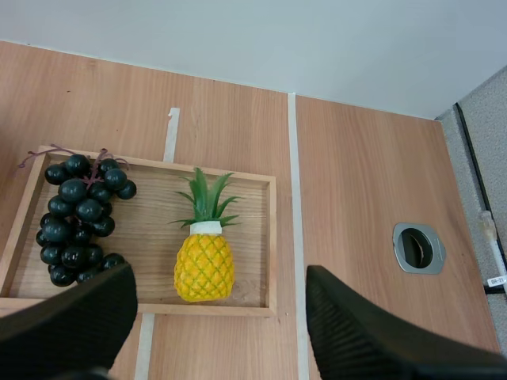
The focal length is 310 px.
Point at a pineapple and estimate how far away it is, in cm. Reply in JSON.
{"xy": [204, 265], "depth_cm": 27.7}
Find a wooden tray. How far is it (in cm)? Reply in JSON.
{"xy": [145, 237], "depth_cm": 32.9}
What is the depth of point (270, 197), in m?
0.36
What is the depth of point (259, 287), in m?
0.34
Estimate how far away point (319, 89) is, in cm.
45.7
